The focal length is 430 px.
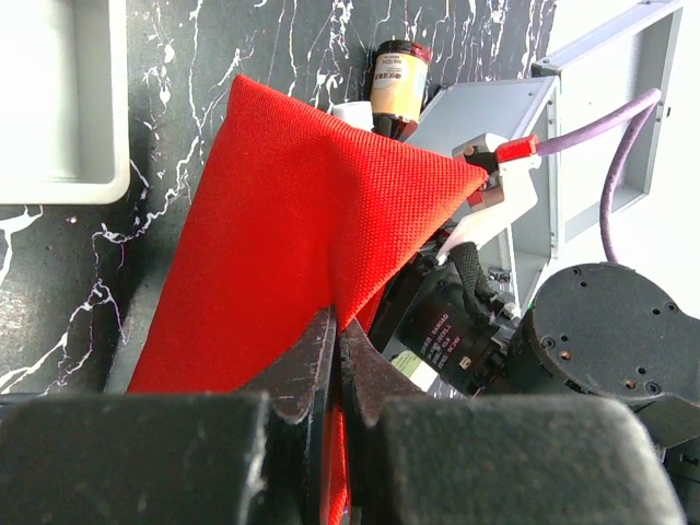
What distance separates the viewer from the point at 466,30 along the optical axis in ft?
1.62

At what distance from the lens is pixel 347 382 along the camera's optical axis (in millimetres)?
85

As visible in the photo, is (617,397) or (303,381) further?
(617,397)

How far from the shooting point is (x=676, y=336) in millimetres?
156

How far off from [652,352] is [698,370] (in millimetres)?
14

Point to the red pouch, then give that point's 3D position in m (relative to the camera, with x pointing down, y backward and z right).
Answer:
[296,219], at (-0.017, -0.155, -0.016)

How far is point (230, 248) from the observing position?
6.68 inches

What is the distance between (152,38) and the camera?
0.22 m

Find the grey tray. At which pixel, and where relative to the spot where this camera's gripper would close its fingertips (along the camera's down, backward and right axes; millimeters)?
(55, 98), offset (-93, -40, -126)

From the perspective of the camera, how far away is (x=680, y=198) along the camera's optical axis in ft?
2.17

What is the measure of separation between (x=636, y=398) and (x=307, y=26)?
0.29 meters

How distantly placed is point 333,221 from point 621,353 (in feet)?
0.38

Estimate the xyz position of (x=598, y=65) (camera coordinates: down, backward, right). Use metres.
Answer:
(-0.217, -0.459, 0.279)

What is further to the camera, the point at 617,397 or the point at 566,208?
the point at 566,208

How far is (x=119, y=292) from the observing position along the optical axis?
0.759 ft

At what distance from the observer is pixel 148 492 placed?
2.9cm

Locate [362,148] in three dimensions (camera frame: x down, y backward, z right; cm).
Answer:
(-4.0, -14.6, 0.7)

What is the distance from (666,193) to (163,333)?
77.7 cm

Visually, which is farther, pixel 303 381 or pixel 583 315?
pixel 583 315
